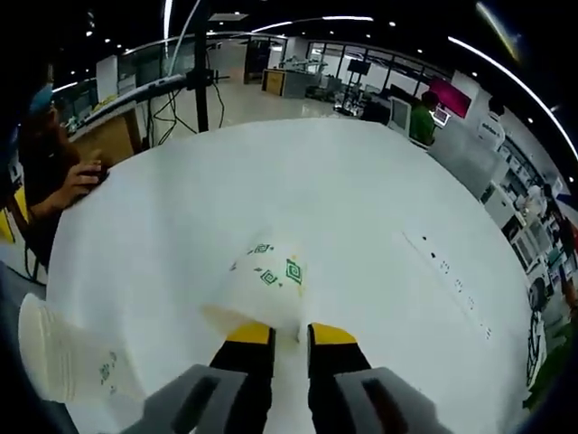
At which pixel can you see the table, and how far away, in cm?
[379,208], 28.6 cm

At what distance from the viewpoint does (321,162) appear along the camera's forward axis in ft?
1.150

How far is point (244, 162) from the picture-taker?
12.27 inches

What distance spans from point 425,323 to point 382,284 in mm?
81

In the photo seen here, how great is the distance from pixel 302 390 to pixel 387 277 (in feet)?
0.519

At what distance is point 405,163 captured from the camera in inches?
18.02

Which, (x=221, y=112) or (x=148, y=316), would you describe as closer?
(x=148, y=316)

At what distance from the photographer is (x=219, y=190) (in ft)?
0.841

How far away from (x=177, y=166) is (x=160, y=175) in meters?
0.036

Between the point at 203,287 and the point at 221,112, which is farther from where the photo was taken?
the point at 221,112

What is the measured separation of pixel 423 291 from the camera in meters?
0.195

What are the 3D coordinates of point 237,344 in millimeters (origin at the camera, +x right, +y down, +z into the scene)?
(-25, 53, 75)

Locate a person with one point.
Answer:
(54, 181)

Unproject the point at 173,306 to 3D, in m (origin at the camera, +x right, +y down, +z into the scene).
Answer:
(-0.110, 0.072, 0.145)

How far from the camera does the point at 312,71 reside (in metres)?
3.549

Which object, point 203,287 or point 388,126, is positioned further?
point 388,126

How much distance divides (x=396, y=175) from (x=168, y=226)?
45.6 cm

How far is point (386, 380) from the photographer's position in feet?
0.148

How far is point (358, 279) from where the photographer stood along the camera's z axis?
0.644 ft
